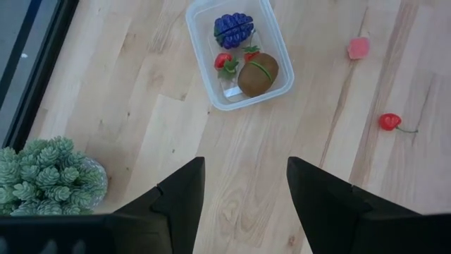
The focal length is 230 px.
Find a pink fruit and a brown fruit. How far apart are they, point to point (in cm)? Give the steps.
Pink fruit: at (359, 44), depth ≈ 33.6 cm
Brown fruit: at (258, 73), depth ≈ 32.0 cm
Difference in the image plane ≈ 16.0 cm
Depth difference = 33.6 - 32.0 = 1.6 cm
Distance = √(difference in the image plane² + depth difference²) = √(16.0² + 1.6²) = 16.1 cm
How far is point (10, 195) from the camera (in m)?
0.254
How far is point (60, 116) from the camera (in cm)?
40.0
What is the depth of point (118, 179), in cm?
37.8
